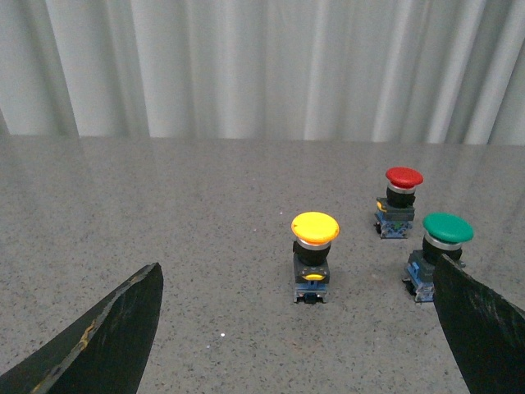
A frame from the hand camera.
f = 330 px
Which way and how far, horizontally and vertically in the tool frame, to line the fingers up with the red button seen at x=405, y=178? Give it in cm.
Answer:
14.1 cm to the right, 8.0 cm down
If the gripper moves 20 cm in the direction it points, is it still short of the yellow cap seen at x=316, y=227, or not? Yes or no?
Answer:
no
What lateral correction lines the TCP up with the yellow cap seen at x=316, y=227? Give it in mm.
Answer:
35 mm to the right
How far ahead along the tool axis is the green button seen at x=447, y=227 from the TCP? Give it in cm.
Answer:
14.4 cm
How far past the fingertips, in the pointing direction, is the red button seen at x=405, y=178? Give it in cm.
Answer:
22.9 cm
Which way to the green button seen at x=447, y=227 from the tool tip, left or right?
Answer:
right
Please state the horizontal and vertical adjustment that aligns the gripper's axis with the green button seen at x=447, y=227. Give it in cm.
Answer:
14.4 cm to the right, 8.3 cm down
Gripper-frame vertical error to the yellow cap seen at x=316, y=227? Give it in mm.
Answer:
82 mm down
